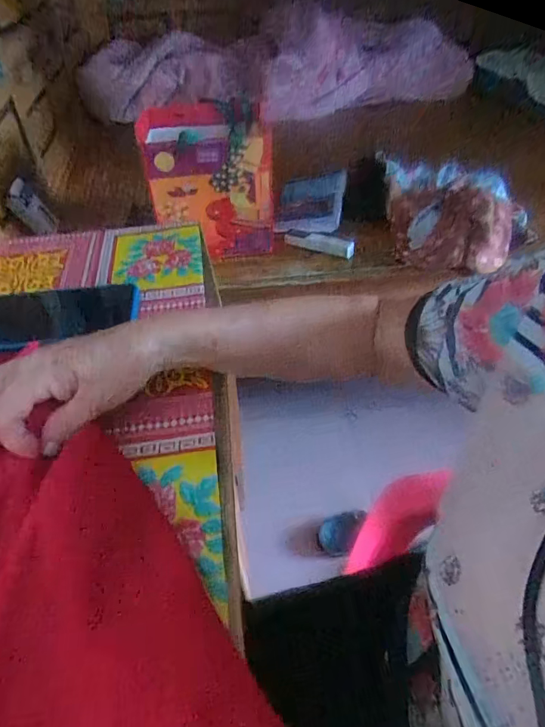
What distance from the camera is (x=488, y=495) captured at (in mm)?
277

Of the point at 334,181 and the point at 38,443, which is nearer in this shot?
the point at 38,443

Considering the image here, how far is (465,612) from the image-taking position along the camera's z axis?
0.893 feet

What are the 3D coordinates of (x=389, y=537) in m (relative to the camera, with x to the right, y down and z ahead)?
(0.133, 0.199, 0.522)

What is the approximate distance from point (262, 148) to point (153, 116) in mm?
291

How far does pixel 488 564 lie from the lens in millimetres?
264

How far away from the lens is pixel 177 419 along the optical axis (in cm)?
34.8

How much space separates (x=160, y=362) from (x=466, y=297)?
22.4 centimetres

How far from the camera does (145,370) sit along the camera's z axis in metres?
0.328

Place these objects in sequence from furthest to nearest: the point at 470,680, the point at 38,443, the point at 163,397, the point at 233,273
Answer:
the point at 233,273 > the point at 163,397 > the point at 38,443 > the point at 470,680

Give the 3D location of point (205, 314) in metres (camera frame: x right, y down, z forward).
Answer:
(-0.053, -0.039, 0.358)

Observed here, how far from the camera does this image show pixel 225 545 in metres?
0.275

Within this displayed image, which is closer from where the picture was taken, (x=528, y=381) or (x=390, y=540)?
(x=528, y=381)

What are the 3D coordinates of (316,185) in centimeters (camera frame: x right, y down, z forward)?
(10.9, -44.3, 113.7)

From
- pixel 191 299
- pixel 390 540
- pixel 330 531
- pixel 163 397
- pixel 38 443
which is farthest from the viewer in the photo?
pixel 330 531

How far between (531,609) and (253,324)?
0.254 metres

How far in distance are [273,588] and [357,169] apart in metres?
1.025

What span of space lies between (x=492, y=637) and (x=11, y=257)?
577mm

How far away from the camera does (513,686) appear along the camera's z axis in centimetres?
23.8

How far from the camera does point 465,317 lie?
1.022 feet

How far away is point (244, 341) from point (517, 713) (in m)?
0.281

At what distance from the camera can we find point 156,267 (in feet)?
1.645
